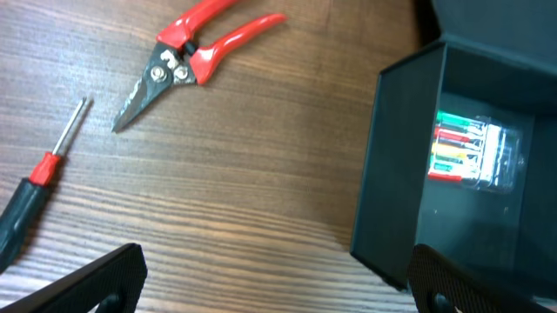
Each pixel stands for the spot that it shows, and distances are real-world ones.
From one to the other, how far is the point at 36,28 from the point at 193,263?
0.225 metres

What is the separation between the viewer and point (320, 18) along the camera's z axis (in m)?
0.263

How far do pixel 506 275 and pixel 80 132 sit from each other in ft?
1.366

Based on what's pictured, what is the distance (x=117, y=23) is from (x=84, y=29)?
0.026 meters

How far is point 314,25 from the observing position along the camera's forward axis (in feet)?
0.860

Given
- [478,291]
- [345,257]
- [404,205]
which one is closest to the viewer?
[478,291]

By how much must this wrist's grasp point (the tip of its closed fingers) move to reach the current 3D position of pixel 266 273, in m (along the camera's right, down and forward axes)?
(-0.010, 0.071, 0.159)

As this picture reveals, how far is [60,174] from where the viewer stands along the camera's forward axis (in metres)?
0.221

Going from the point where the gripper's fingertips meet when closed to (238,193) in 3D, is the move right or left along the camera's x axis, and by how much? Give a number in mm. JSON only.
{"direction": "left", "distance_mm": 35}

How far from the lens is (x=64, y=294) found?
2.42 inches

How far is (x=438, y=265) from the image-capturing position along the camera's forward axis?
0.079 metres

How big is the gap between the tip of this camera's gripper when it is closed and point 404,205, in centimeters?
14.9

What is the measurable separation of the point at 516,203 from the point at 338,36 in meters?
0.268

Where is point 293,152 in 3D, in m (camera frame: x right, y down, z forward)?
(0.014, -0.004, 0.259)

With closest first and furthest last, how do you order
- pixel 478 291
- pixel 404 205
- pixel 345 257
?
pixel 478 291, pixel 404 205, pixel 345 257

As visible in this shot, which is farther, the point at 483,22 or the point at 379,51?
the point at 379,51

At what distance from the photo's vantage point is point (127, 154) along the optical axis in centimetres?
23.1

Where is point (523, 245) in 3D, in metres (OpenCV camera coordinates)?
(0.263, 0.095, 0.300)

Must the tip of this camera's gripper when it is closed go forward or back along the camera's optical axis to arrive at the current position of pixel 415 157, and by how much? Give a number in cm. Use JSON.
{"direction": "forward", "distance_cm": 11.2}

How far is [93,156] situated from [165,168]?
56 millimetres

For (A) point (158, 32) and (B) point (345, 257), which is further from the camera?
(B) point (345, 257)

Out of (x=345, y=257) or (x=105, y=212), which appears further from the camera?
(x=345, y=257)

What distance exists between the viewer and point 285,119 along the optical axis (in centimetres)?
25.7

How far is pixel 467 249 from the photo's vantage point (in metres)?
0.296

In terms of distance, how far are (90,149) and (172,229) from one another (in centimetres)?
9.2

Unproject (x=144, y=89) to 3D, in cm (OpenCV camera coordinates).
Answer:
(-10.7, -5.4, 22.5)

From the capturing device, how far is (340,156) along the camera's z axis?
0.880 feet
